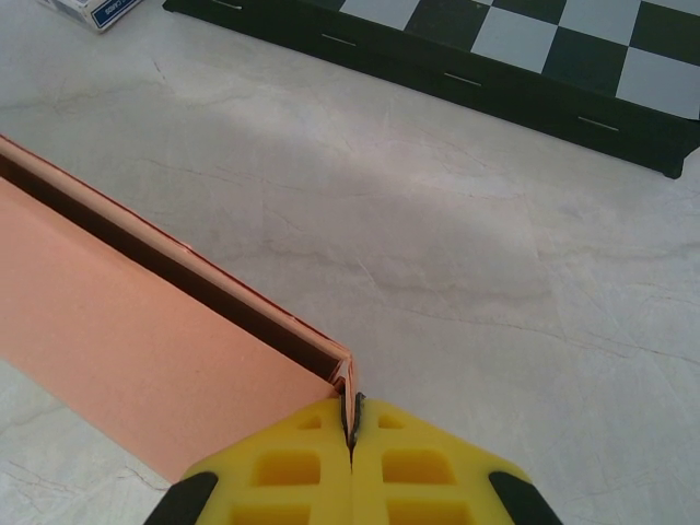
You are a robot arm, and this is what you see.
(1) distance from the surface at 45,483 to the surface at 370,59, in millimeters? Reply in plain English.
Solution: The surface at 370,59 lies at a distance from the surface at 45,483 of about 283 mm.
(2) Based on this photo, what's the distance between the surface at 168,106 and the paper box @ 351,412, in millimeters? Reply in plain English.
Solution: Going straight from the surface at 168,106 to the paper box @ 351,412 covers 256 mm.
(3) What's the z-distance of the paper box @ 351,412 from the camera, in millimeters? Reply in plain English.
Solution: The paper box @ 351,412 appears at a camera distance of 81 mm.
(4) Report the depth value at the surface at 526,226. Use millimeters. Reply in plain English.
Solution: Seen from the camera, the surface at 526,226 lies at a depth of 240 mm.
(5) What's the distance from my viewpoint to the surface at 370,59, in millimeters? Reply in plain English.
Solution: The surface at 370,59 appears at a camera distance of 268 mm.
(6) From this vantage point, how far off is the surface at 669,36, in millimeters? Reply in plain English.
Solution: The photo places the surface at 669,36 at a depth of 239 mm.
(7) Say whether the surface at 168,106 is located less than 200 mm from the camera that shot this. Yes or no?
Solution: No
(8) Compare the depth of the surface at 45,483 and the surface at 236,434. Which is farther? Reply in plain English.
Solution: Comparing the surface at 236,434 and the surface at 45,483, the more distant object is the surface at 45,483.
